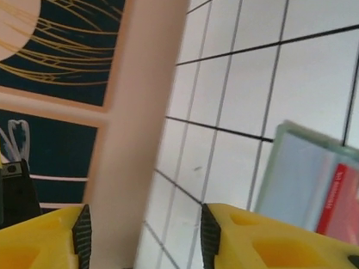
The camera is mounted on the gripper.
sideways alignment to the holder near x=302, y=175 (centimeters; count right as positive): 12.8
the holder near x=302, y=175 z distance from camera (centimeters): 26.9
